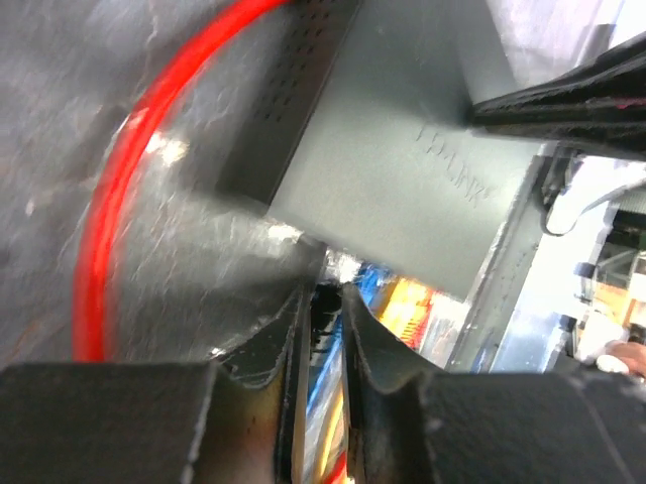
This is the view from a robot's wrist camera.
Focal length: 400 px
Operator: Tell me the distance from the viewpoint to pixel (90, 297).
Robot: 9.5 cm
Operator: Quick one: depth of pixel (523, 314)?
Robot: 46.7 cm
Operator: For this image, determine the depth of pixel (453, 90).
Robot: 13.9 cm
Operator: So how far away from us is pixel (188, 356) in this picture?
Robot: 12.2 cm
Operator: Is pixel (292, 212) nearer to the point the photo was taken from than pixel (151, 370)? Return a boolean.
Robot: false
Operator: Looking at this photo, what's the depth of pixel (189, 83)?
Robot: 10.0 cm
